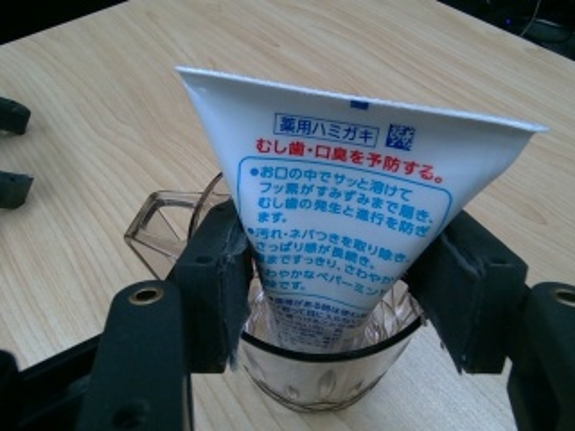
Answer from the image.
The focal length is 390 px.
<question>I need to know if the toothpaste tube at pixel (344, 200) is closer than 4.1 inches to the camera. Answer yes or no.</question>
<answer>Yes.</answer>
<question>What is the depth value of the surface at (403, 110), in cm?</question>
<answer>6.0</answer>
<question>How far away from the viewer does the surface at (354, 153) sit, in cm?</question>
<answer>6.6</answer>
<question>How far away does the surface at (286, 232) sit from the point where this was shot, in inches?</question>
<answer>3.1</answer>
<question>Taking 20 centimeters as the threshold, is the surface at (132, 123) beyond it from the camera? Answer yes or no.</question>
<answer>Yes.</answer>
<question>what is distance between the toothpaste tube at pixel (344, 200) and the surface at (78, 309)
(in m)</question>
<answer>0.191</answer>
